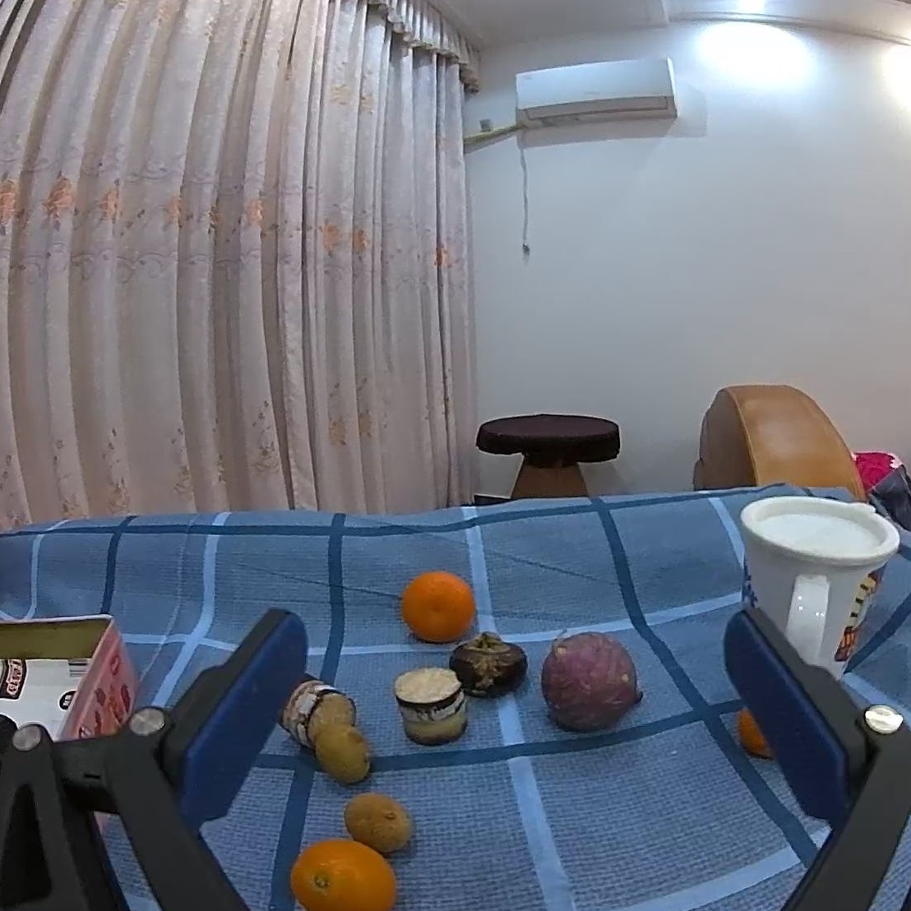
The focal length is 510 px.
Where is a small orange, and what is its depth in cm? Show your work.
Position in the image: (438, 607)
Opposite edges: (400, 607), (475, 607)
Span in pixels = 475 − 400 = 75 px
True span ≈ 4.9 cm
Distance from the camera = focal length × true span ÷ span in pixels = 510 × 4.9 ÷ 75 = 33.3 cm
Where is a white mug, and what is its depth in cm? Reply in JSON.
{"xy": [813, 555], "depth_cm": 21.6}
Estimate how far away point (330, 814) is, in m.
0.17
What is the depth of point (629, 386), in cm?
246.9
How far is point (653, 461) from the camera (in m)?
2.52
